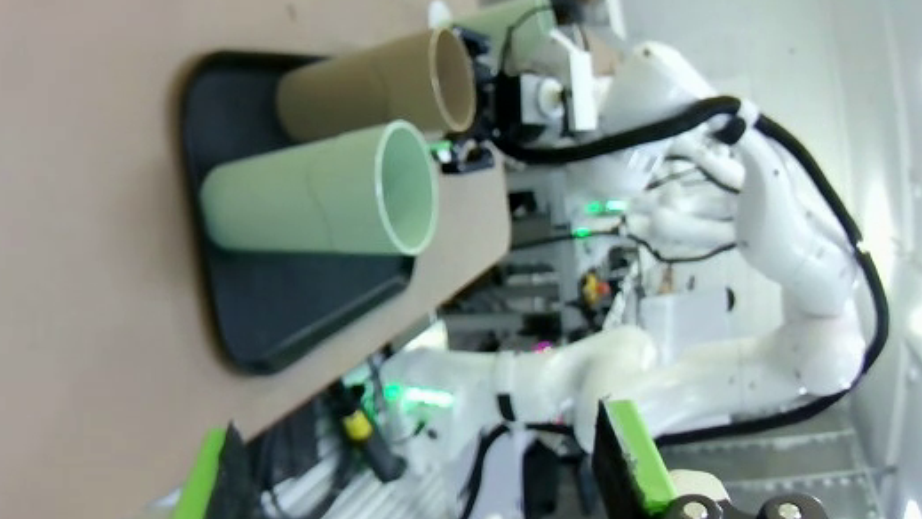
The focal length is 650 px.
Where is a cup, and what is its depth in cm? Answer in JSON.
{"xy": [354, 192], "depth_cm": 39.0}
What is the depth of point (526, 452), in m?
2.556
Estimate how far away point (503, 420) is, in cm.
96.9
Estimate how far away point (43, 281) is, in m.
0.351
